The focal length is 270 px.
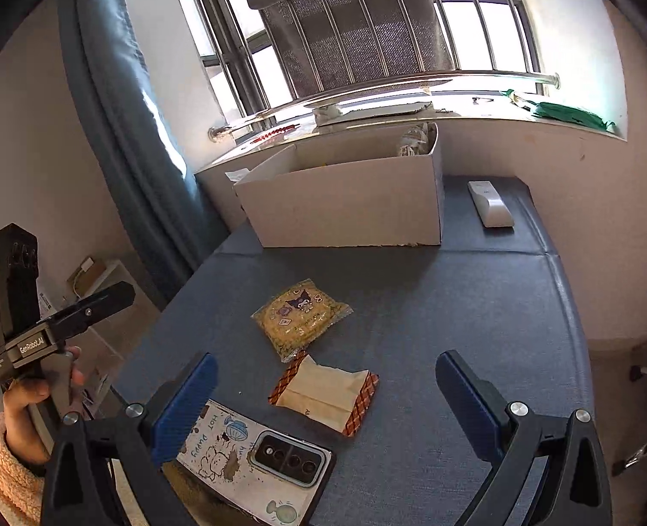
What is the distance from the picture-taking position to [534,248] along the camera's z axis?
25.4cm

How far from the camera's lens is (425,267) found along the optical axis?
292 mm

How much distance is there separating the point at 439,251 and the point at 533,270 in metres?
0.122

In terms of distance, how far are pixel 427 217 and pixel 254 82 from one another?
113.3 cm

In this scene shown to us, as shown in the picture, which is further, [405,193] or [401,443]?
[405,193]

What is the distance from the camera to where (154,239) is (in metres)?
0.722

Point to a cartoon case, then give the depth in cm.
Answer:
(256, 458), 16.1 cm

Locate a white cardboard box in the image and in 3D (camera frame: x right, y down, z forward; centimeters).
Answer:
(351, 209), at (3.5, -6.8, 32.7)

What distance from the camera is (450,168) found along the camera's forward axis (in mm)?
468

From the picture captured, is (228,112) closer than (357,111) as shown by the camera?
No

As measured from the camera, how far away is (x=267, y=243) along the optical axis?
43.0 cm

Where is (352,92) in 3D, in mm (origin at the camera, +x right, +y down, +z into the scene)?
(104, -620, 813)

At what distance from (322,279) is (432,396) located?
0.640ft

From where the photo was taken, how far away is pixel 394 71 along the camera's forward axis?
714mm

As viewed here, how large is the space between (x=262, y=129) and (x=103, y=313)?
1.211 m

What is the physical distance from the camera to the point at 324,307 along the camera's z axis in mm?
268

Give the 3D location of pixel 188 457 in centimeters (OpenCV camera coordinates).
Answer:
(-12.4, 17.4, 16.8)

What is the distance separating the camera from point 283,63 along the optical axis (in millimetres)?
823

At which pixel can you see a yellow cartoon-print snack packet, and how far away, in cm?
(301,318), 26.4 cm

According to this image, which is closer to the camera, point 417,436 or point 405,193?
point 417,436

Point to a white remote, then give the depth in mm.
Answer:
(490, 204), 307 mm
